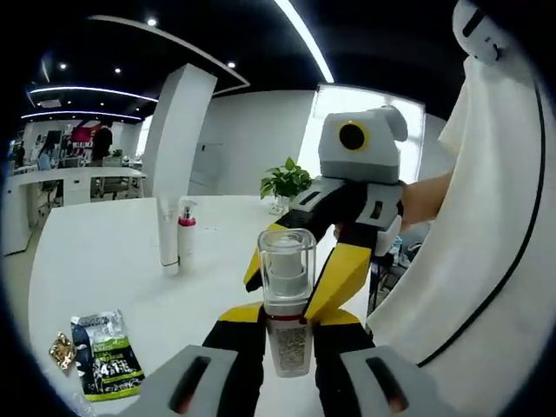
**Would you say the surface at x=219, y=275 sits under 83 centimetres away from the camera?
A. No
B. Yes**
B.

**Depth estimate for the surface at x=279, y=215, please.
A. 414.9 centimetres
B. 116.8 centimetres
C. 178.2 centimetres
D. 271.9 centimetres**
B.

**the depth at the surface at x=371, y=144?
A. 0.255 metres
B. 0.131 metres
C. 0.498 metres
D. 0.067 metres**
B.

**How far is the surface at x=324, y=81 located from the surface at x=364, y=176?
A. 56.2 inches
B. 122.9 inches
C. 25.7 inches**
B.

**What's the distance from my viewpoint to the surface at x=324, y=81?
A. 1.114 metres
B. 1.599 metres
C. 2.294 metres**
C.

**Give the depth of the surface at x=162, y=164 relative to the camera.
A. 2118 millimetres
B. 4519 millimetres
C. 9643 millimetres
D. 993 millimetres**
A.

